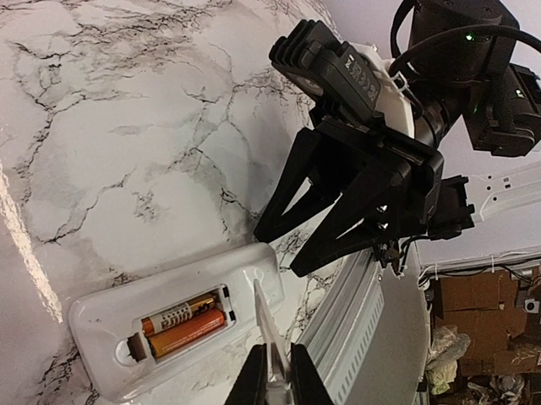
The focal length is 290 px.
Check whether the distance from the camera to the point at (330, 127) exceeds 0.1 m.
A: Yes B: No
A
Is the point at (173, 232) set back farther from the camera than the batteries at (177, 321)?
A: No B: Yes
B
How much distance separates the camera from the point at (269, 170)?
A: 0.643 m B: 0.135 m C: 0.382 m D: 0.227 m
D
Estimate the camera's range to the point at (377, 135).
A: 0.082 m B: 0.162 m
B
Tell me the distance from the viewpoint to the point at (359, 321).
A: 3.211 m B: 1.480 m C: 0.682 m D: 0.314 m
D
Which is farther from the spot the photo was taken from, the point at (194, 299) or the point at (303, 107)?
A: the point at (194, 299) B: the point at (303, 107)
B
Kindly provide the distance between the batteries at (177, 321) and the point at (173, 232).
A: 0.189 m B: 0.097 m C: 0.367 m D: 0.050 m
D
